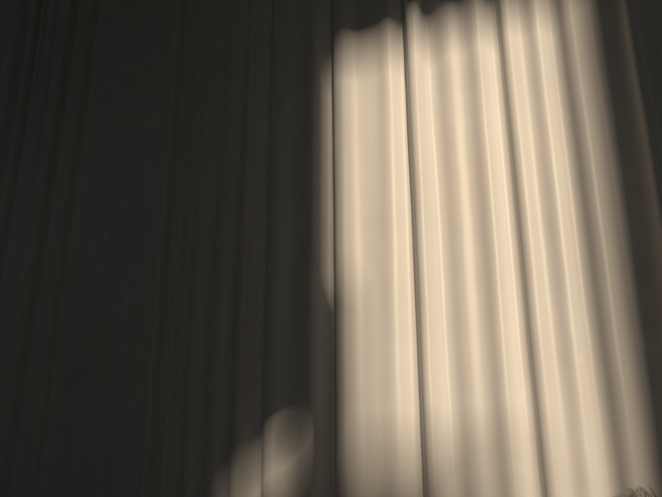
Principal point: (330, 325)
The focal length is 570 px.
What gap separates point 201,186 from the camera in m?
4.59

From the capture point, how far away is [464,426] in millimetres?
3401

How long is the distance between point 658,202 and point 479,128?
3.93ft

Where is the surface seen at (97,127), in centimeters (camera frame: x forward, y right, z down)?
(531, -218, -185)

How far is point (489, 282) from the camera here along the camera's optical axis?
352 cm

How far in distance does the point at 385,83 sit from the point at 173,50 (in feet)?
6.89

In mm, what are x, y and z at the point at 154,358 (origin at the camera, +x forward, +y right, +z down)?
(4376, -1362, 257)

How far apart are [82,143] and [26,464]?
2938mm

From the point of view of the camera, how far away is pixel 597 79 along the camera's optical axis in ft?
11.7

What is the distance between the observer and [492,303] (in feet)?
11.4

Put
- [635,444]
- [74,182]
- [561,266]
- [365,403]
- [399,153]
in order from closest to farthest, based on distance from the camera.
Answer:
[635,444] < [561,266] < [365,403] < [399,153] < [74,182]

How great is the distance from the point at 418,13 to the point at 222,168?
1.85 meters

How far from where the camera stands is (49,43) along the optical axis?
587cm

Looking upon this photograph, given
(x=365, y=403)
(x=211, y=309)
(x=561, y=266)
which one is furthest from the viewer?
(x=211, y=309)

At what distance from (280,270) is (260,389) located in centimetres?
87

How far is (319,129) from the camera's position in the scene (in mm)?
4286

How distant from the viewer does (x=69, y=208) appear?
204 inches

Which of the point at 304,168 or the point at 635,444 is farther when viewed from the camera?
the point at 304,168

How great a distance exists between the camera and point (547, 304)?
3.36m

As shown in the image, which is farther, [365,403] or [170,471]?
[170,471]

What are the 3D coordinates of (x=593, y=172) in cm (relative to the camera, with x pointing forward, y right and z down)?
(338, 156, -91)

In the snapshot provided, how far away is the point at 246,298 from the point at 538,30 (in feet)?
8.79

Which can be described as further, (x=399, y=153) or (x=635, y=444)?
(x=399, y=153)
